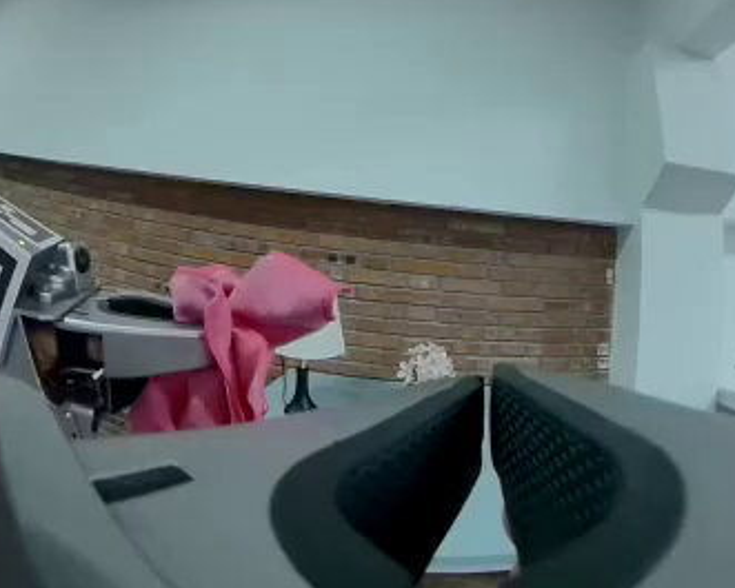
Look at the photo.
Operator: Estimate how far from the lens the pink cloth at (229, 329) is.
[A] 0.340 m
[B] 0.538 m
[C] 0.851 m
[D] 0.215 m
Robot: D
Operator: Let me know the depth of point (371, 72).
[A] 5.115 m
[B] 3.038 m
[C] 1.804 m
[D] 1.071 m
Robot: D
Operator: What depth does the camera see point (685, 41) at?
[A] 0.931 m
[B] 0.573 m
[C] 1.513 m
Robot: B
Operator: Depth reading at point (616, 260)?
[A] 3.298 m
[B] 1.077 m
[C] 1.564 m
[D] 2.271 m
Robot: B
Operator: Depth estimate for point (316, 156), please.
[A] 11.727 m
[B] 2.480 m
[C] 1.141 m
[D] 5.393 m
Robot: C
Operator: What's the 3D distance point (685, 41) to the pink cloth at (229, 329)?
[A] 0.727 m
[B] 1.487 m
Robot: B
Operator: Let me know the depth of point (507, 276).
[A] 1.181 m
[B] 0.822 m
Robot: A
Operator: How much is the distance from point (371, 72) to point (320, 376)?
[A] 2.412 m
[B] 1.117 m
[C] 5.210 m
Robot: B
